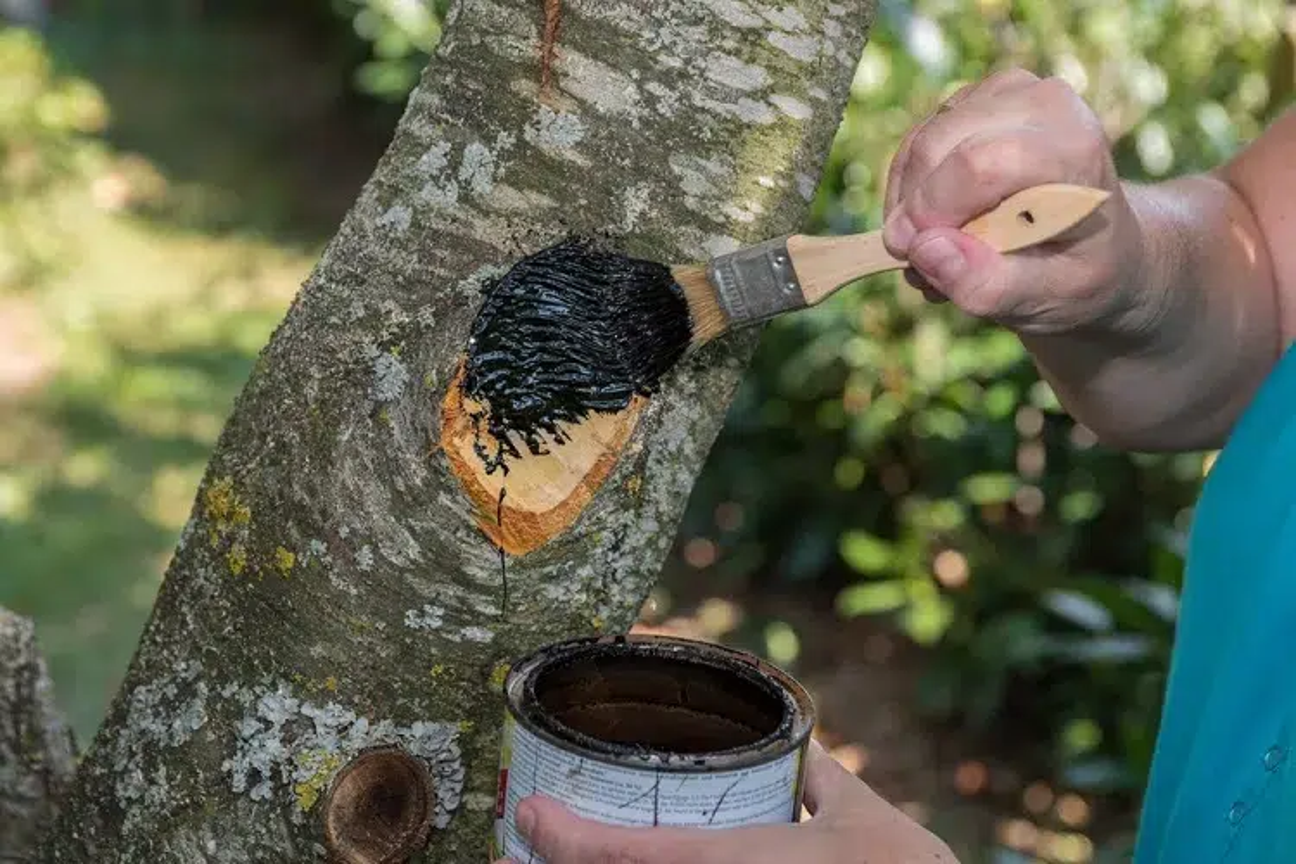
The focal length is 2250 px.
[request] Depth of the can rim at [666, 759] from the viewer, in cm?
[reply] around 72.8 cm
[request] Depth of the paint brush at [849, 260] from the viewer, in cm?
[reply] around 85.5 cm
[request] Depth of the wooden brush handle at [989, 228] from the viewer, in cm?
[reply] around 84.5 cm
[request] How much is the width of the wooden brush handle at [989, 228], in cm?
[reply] around 2.6 cm
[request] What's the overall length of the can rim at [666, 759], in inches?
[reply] around 4.2 in
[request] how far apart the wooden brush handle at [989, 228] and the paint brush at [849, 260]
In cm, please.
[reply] around 5.4 cm
